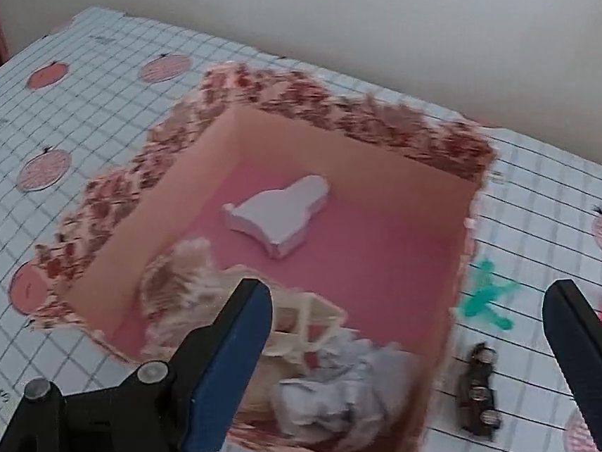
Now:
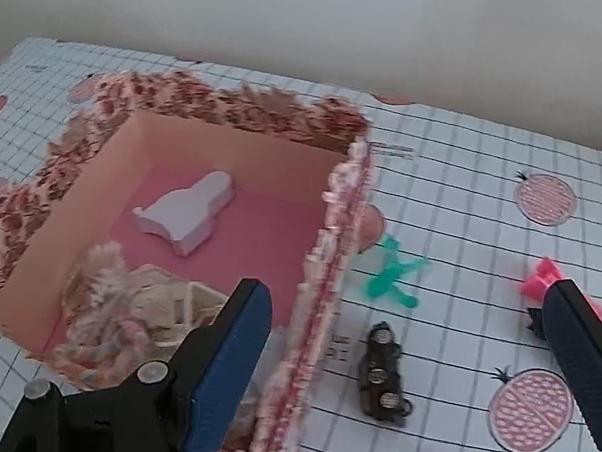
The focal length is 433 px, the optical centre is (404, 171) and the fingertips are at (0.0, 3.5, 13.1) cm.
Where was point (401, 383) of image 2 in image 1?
[495, 400]
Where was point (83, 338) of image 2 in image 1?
[167, 337]
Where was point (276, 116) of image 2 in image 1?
[395, 131]
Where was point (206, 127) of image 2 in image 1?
[312, 130]
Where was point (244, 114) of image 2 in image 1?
[360, 124]
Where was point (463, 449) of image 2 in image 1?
out of view
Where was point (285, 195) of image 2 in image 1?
[386, 208]
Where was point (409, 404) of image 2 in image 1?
[500, 421]
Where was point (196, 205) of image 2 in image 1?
[294, 209]
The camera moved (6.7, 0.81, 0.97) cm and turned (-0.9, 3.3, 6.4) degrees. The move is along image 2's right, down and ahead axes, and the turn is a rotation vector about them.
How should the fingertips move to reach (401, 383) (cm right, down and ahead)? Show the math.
Same point in image 1: (495, 400)
Lens distortion: too large to triangulate
Depth by eye ≈ 27.2 cm
Right of the camera ≈ -0.2 cm
Down from the camera ≈ 14.5 cm
Offset = (right, down, depth) − fingertips = (-0.2, 14.5, 27.2) − (0.0, 3.5, 13.1) = (-0.2, 11.0, 14.1) cm
Between the fingers? no
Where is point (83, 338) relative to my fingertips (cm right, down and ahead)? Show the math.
Same point in image 1: (167, 337)
Lens distortion: too large to triangulate
Depth by eye ≈ 22.1 cm
Right of the camera ≈ -22.2 cm
Down from the camera ≈ 11.5 cm
Offset = (right, down, depth) − fingertips = (-22.2, 11.5, 22.1) − (0.0, 3.5, 13.1) = (-22.2, 8.0, 9.0) cm
Between the fingers? no
